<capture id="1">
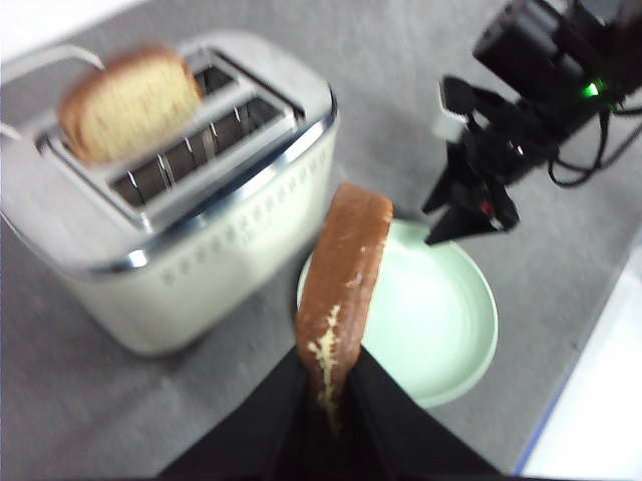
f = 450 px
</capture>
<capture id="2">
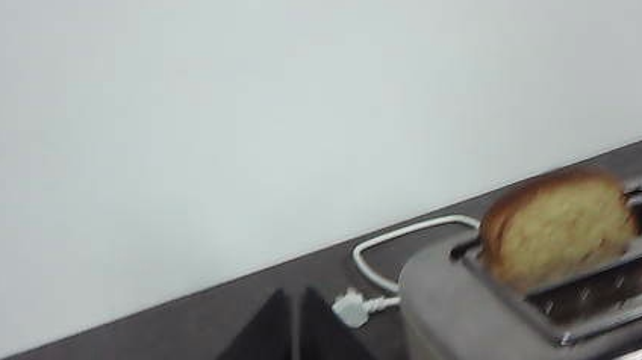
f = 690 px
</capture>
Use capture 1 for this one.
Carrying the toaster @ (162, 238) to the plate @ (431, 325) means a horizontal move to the right in the frame.
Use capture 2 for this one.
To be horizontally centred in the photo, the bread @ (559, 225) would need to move left.
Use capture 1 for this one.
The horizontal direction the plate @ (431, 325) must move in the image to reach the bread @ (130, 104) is left.
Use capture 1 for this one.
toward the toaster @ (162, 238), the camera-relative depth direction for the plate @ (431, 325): closer
